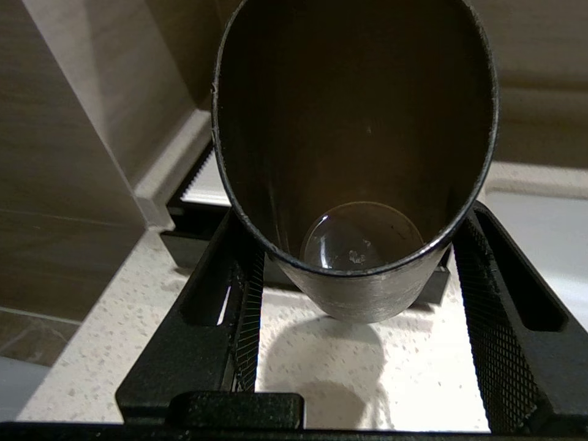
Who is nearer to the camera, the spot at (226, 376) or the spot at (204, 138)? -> The spot at (226, 376) is closer.
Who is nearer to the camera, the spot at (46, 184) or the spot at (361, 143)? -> The spot at (361, 143) is closer.
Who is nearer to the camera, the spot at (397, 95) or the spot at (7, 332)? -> The spot at (397, 95) is closer.
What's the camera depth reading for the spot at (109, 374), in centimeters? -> It's roughly 29.2 cm from the lens.
